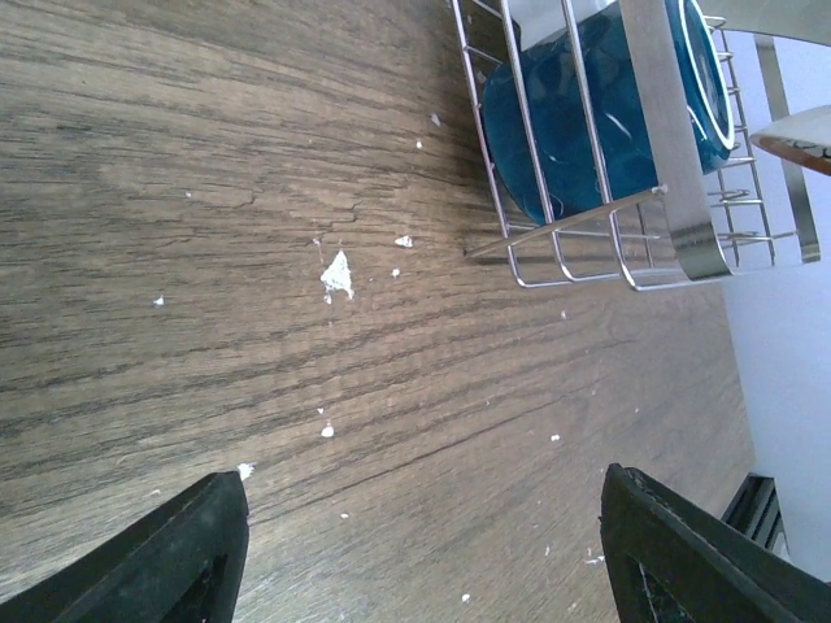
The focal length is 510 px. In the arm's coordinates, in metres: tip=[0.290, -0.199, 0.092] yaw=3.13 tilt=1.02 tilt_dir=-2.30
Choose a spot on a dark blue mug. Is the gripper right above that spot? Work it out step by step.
Dark blue mug: at (552, 90)
Spot straight below the gripper: (219, 485)
Error right in the image: about 0.099 m
Error up in the image: about 0.158 m
Image right, in the arm's axes = (cos(yaw), sin(yaw)) = (cos(3.13), sin(3.13)) = (-1.000, 0.012)
Image up, in the arm's axes = (-sin(yaw), cos(yaw)) = (-0.012, -1.000)
Move = error right * image right + error up * image up = 0.099 * (-1.000, 0.012) + 0.158 * (-0.012, -1.000) = (-0.101, -0.157) m
Goal = tip + move = (0.290, -0.199) + (-0.101, -0.157) = (0.189, -0.356) m
Length of the move = sqrt((-0.101)^2 + (-0.157)^2) = 0.187 m
Lined up (within 0.02 m)? 0.187 >= 0.02, so no
